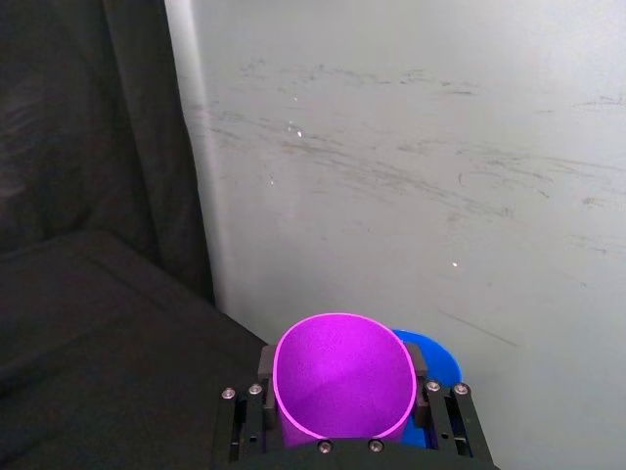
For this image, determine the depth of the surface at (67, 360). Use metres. 0.452 metres, roughly.
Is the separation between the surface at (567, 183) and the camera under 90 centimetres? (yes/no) Yes.
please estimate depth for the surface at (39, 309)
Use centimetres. The surface at (39, 309) sits about 53.5 centimetres away.
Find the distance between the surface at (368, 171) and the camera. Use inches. Approximately 24.1 inches.
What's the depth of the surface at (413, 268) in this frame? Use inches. The surface at (413, 268) sits about 24.3 inches away.
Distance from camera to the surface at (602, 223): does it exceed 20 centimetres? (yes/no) Yes.
